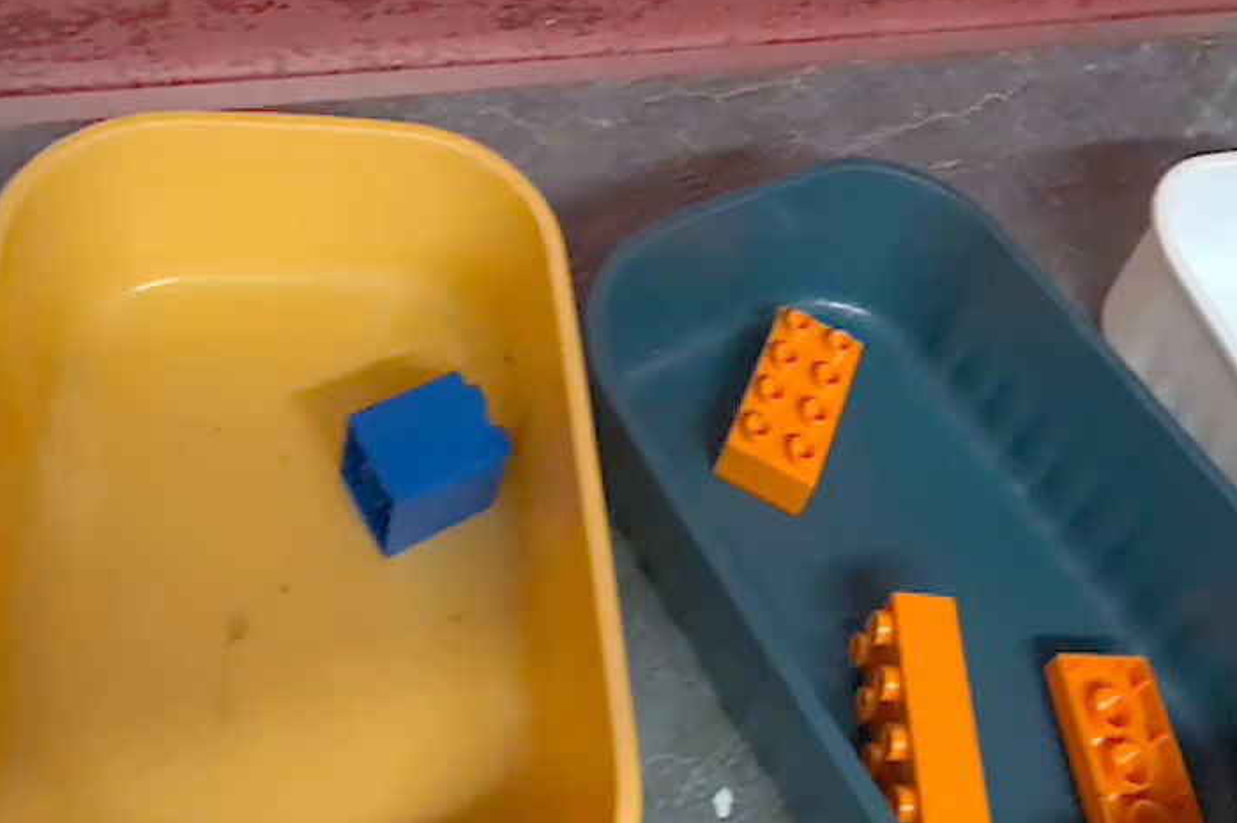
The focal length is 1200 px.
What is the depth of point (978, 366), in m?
0.431
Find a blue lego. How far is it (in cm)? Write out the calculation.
Location: (423, 444)
Edges: (396, 397), (459, 523)
Size in the image = √((459 − 396)² + (523 − 397)²) = 141 px
Actual size ≈ 4.0 cm
Depth = focal length × actual size ÷ size in the image = 1200 × 4.0 ÷ 141 = 34.0 cm
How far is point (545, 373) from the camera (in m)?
0.361
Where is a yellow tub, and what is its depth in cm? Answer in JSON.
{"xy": [269, 753], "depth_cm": 32.3}
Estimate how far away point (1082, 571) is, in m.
0.408
